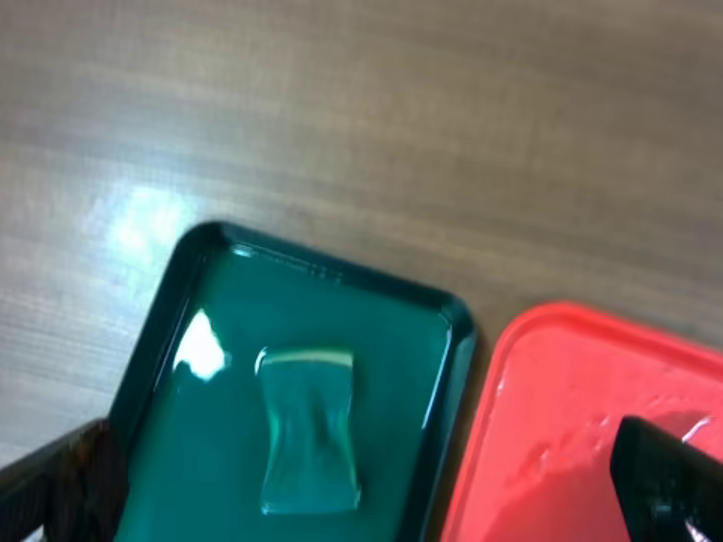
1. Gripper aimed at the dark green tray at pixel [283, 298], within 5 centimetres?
no
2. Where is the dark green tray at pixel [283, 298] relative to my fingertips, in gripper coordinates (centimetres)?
In the end effector's frame, the offset from the fingertips to the dark green tray at pixel [283, 298] is 5.7 centimetres left, 8.6 centimetres down and 21.2 centimetres forward.
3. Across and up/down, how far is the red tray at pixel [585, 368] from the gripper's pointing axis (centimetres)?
The in-plane displacement from the gripper axis to the red tray at pixel [585, 368] amounts to 14.4 centimetres right and 12.9 centimetres down.
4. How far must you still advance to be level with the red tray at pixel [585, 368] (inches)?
7.6 inches in the pointing direction.
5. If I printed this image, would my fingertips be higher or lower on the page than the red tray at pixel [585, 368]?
The fingertips are lower in the image.
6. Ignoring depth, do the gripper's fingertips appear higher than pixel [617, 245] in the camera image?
No.
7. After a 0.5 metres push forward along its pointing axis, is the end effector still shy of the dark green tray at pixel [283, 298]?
no
